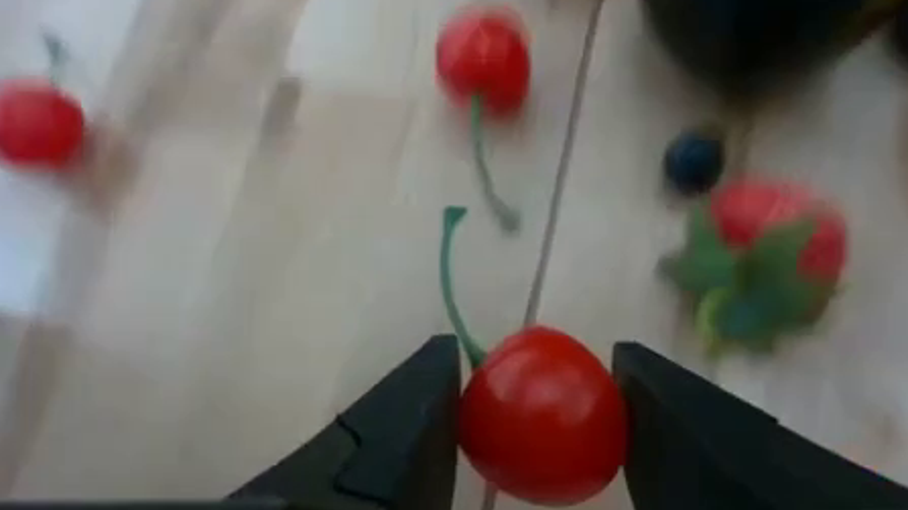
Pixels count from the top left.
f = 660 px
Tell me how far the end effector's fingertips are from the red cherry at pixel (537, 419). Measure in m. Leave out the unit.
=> 0.022
